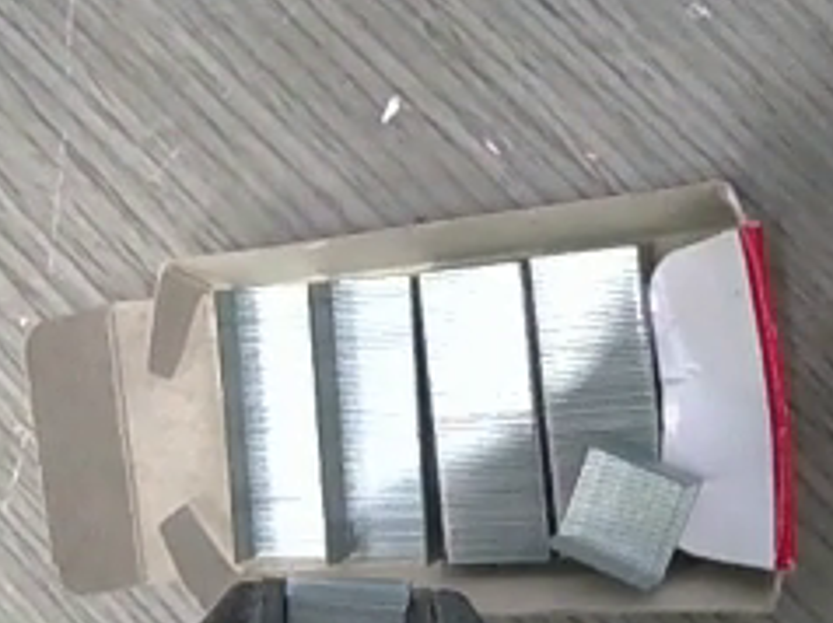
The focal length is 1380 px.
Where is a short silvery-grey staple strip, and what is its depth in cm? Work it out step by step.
Position in the image: (474, 306)
Edge pixels: (469, 266), (499, 562)
Apparent span = sqrt((499 - 469)^2 + (562 - 266)^2) = 298 px
Physical span: about 3.4 cm
Depth = focal length * physical span / apparent span = 1380 * 3.4 / 298 = 15.7 cm
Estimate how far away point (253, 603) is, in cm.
13.8
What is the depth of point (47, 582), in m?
0.19
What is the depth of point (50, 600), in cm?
18.9
